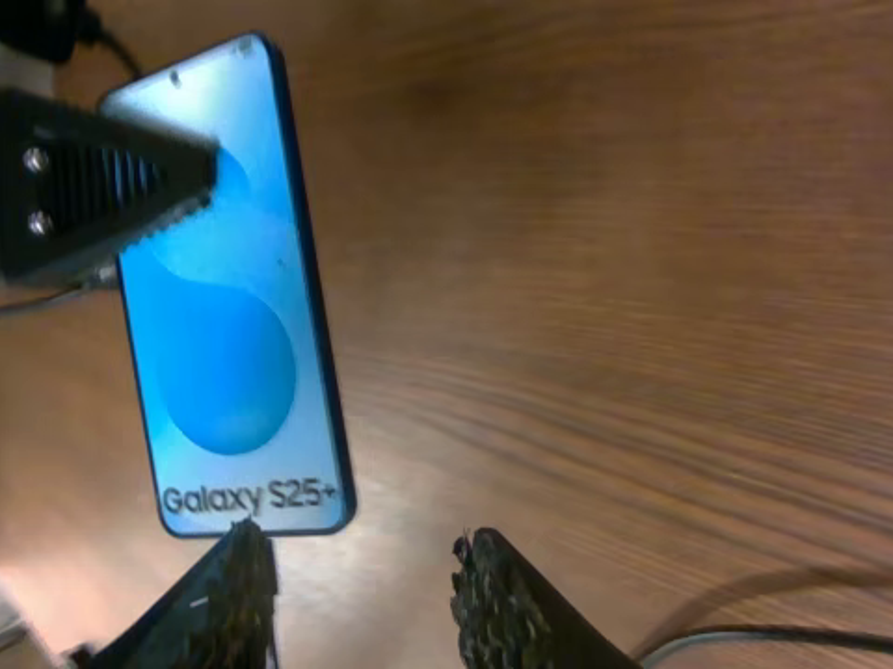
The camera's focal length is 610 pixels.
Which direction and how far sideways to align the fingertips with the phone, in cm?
4.7 centimetres to the left or so.

